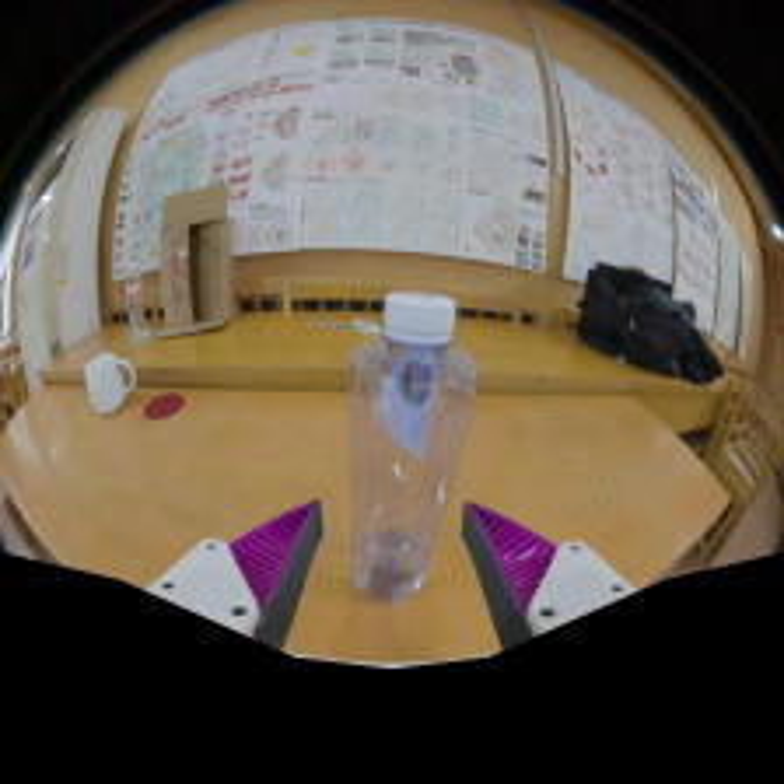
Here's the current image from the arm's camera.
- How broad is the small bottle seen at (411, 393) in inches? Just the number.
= 2.1
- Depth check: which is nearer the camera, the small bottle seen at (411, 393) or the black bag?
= small bottle
